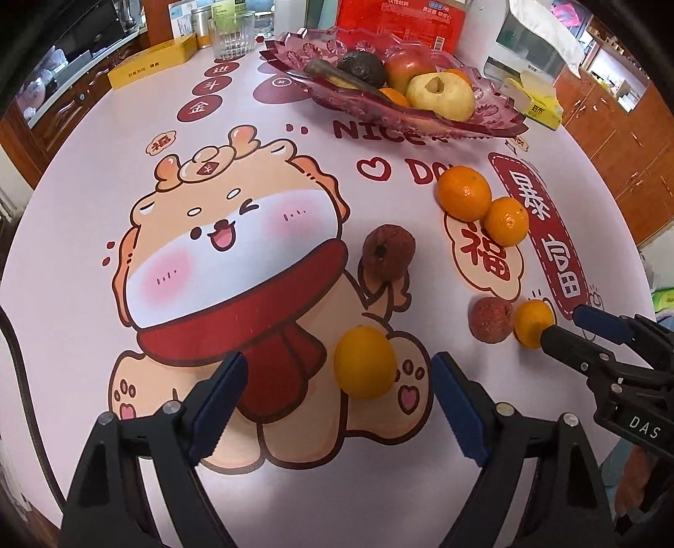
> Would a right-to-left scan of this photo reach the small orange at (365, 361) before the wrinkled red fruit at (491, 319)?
No.
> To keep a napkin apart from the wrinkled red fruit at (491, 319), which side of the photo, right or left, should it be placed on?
Left.
